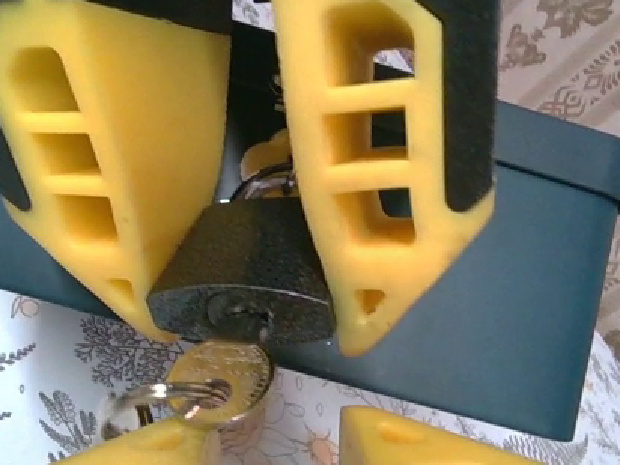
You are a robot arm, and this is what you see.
Alignment to the padlock, two components please: lateral and vertical. Report lengths in centimeters. Format: JSON Use signs: + is right and up.
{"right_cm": -0.6, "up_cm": 2.3}

What movement along the gripper's own three axes takes its tips to the key in centimeters? Format: JSON Count right and up and forward as positive.
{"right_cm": -0.9, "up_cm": 1.4, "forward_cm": -0.2}

Lateral shift needed to align the end effector with the dark blue box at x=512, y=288 in centimeters? Format: JSON Use signs: + is right.
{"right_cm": 5.5}

Tool tip moves 2 centimeters along its heading. Still short of the dark blue box afterwards? Format: JSON
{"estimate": true}

